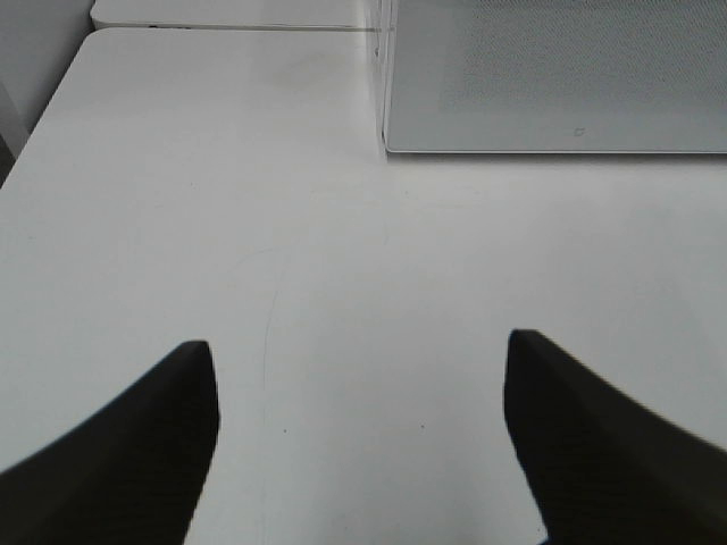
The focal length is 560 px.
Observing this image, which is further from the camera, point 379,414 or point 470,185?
point 470,185

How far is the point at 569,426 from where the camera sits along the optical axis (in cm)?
9.0

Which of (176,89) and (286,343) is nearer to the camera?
(286,343)

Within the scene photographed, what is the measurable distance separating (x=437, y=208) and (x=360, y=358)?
0.535ft

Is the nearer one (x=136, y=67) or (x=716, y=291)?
(x=716, y=291)

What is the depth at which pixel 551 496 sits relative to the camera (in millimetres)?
100

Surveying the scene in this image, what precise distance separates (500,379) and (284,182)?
25.6cm

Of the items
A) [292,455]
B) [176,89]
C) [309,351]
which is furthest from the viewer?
[176,89]

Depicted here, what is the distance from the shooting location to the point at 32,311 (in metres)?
0.414

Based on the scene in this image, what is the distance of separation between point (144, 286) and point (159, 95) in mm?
254

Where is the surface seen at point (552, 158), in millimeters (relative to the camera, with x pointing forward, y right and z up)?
(533, 181, 85)

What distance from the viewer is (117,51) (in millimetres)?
649

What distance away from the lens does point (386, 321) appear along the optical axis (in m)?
0.413

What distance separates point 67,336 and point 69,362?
0.074ft

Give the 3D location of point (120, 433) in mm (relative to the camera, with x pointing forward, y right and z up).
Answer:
(83, -35, -27)

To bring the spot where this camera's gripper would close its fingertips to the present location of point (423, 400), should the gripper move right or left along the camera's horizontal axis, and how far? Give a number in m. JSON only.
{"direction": "right", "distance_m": 0.041}

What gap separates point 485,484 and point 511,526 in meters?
0.026

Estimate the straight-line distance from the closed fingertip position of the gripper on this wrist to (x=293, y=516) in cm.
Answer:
24.1

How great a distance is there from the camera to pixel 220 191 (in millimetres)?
501

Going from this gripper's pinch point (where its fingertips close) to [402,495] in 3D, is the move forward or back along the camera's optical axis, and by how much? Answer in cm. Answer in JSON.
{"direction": "forward", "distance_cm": 21.2}

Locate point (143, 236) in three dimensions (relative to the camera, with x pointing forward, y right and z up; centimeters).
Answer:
(46.5, -18.0, 0.9)

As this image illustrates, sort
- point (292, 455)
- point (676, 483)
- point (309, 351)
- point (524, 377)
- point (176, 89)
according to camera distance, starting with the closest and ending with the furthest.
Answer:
point (676, 483), point (524, 377), point (292, 455), point (309, 351), point (176, 89)

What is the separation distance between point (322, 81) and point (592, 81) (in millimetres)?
280

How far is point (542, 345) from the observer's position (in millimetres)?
106

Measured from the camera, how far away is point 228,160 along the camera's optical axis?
1.733 feet

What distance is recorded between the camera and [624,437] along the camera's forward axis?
78 millimetres

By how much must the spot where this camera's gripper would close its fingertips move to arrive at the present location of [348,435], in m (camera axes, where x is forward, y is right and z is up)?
(0.235, -0.008, -0.087)
